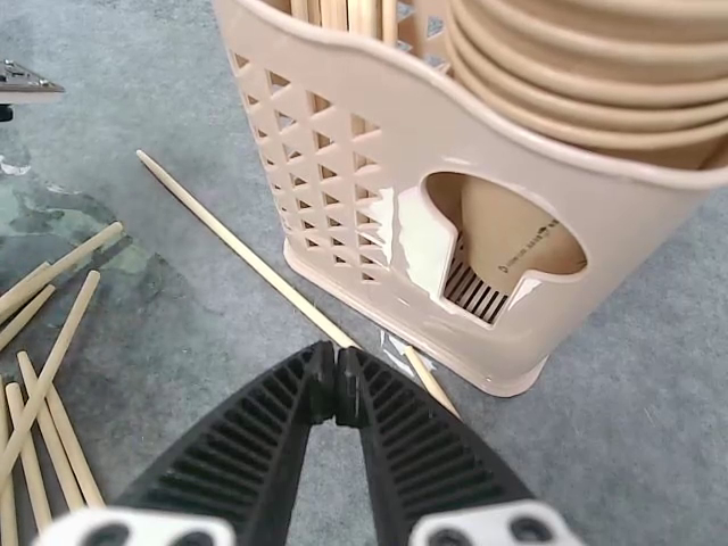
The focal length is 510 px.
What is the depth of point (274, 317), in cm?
25.9
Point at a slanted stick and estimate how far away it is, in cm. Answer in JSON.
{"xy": [64, 472], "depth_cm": 22.0}
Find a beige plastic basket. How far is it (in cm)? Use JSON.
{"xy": [367, 201], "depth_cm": 17.3}
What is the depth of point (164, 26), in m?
0.366
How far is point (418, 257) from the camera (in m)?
0.183
